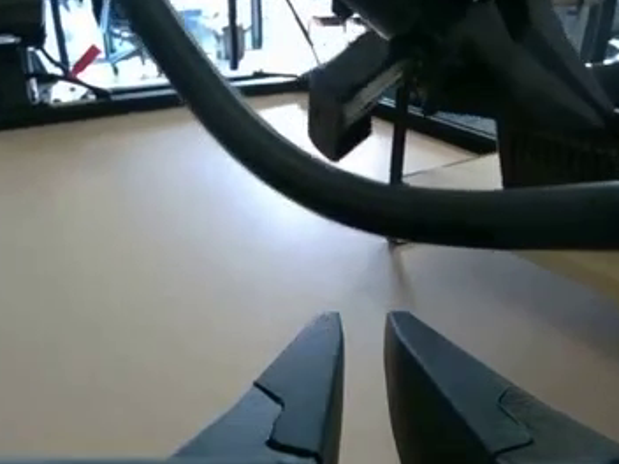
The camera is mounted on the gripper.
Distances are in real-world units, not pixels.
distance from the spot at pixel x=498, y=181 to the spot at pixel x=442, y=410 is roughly 31 centimetres
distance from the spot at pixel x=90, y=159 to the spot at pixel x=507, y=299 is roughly 38 centimetres
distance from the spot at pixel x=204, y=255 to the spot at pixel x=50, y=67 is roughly 41 centimetres
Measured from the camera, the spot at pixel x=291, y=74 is 80 centimetres away.
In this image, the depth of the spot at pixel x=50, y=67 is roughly 65 centimetres.
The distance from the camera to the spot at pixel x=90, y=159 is 52 centimetres.
